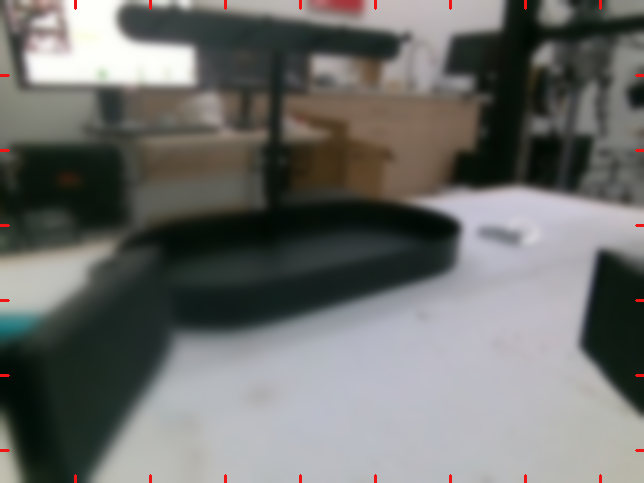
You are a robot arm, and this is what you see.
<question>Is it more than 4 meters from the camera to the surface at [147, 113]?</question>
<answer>No</answer>
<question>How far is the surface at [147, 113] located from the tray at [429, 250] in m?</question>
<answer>1.94 meters</answer>
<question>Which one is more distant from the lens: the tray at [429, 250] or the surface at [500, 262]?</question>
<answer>The surface at [500, 262]</answer>
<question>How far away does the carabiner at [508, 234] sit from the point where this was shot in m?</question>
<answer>0.47 meters</answer>
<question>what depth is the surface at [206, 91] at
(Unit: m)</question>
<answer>1.85 meters</answer>
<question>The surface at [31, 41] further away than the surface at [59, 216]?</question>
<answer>No</answer>
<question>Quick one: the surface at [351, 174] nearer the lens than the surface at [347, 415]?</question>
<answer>No</answer>
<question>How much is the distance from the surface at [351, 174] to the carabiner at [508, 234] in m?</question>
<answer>1.91 meters</answer>
